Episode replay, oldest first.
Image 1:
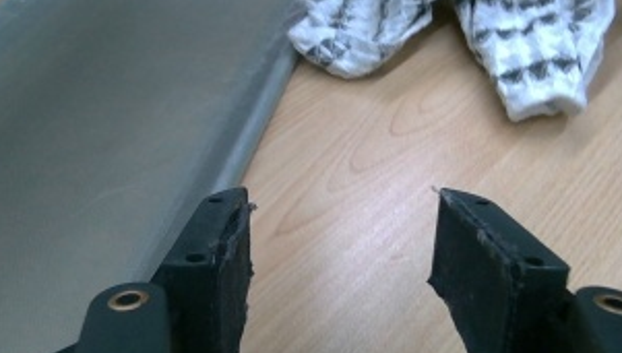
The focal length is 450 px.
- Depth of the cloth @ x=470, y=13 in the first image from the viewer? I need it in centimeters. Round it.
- 25 centimetres
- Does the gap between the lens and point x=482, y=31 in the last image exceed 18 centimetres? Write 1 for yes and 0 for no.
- 1
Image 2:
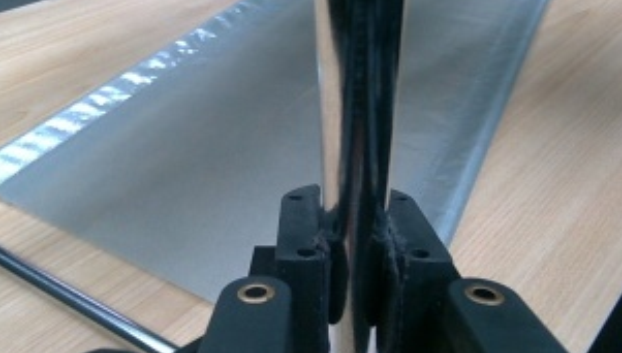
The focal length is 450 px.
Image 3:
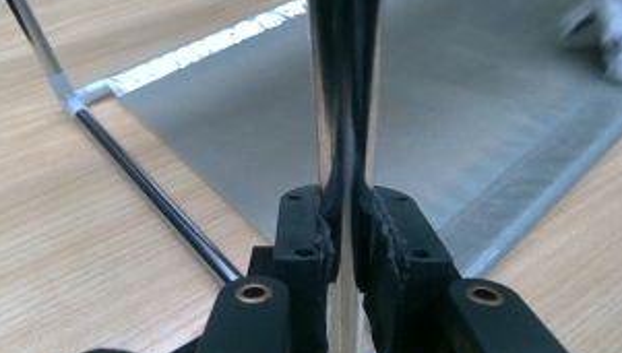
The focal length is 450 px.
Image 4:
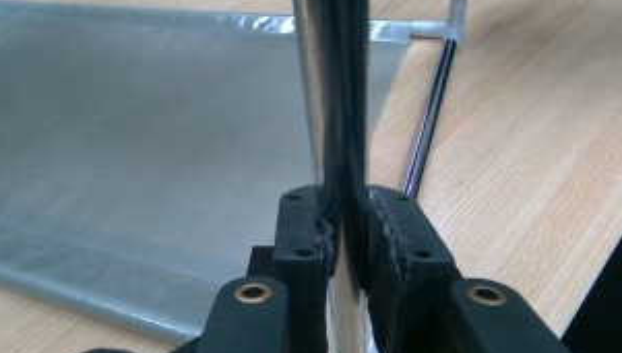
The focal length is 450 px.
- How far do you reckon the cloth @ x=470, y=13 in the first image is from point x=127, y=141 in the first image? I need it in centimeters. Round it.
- 20 centimetres
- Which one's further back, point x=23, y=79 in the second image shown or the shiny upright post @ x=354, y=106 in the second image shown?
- point x=23, y=79 in the second image shown
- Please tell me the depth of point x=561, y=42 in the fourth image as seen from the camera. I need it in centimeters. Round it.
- 31 centimetres
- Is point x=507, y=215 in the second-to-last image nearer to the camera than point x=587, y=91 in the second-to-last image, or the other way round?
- point x=507, y=215 in the second-to-last image
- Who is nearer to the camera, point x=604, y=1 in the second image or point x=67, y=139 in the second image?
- point x=67, y=139 in the second image
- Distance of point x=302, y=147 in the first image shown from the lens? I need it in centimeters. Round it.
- 22 centimetres
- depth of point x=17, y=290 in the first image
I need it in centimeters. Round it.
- 18 centimetres
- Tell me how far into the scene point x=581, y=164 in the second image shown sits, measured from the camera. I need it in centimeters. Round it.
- 26 centimetres
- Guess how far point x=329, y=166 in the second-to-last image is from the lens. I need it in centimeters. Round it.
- 8 centimetres
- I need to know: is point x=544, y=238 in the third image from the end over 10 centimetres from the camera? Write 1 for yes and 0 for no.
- 1
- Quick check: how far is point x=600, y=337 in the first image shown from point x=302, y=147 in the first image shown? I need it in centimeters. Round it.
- 17 centimetres
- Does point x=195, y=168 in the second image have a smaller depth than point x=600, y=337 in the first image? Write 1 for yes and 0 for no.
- 0
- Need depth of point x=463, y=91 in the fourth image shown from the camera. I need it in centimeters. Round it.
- 28 centimetres
